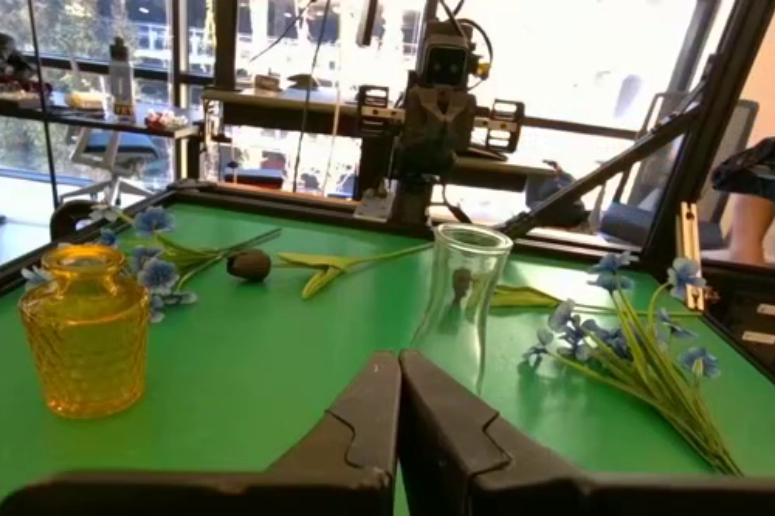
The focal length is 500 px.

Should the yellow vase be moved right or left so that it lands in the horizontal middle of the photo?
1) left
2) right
2

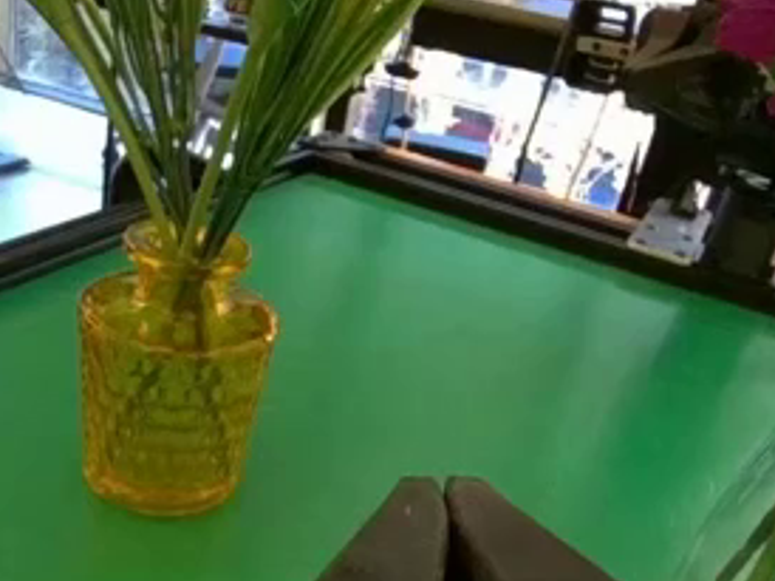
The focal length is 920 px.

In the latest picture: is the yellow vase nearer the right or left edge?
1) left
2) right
1

